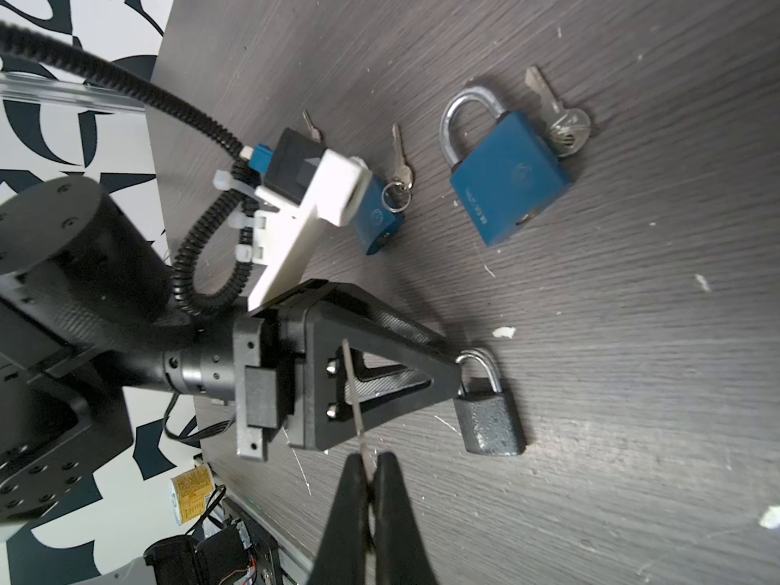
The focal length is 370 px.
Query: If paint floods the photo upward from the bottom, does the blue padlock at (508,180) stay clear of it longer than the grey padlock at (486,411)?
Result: Yes
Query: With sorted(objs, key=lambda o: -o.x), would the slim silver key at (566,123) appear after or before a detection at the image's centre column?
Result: Before
